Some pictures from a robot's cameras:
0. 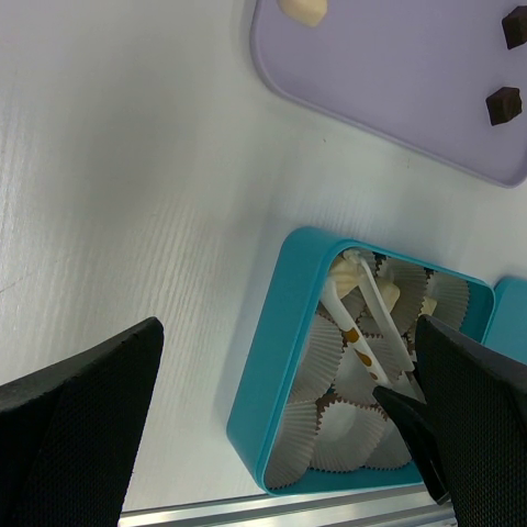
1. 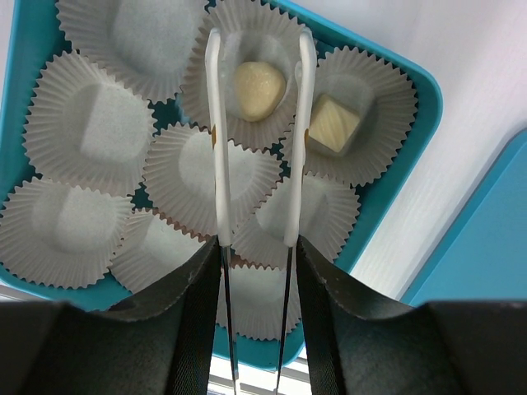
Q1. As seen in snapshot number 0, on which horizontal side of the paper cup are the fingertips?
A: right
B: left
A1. B: left

